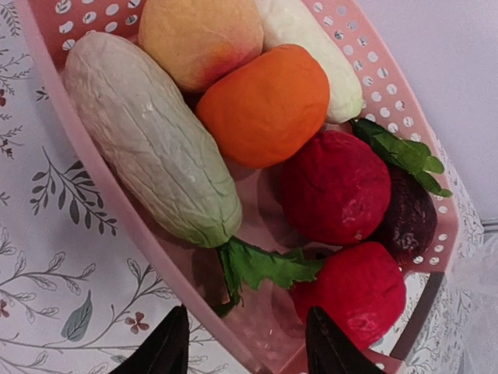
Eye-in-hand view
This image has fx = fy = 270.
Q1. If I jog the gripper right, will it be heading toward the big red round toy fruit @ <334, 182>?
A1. yes

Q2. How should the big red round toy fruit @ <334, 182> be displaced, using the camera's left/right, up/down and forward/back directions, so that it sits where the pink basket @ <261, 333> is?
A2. left: 36 millimeters, down: 106 millimeters and forward: 32 millimeters

